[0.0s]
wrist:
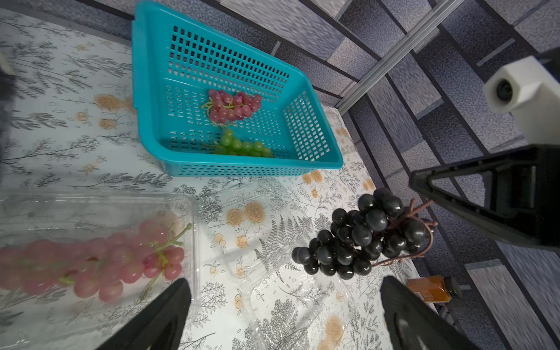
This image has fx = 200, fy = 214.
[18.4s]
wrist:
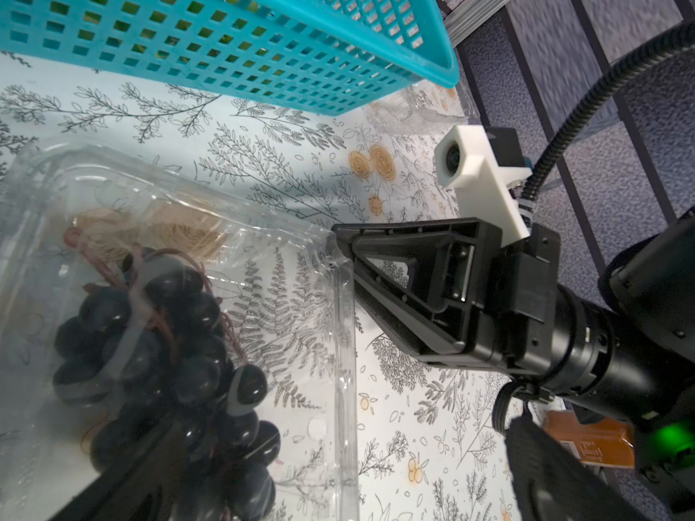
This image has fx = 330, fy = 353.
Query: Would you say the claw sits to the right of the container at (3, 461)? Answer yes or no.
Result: Yes.
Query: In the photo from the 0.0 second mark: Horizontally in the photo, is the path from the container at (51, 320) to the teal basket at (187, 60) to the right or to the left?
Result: Right.
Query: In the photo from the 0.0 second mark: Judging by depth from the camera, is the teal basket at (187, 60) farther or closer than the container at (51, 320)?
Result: Farther.
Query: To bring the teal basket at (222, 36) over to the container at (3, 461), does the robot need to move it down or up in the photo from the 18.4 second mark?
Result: Down.
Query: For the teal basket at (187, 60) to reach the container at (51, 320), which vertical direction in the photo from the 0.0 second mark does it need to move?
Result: Down.
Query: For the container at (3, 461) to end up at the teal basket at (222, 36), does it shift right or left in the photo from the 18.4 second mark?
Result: Right.
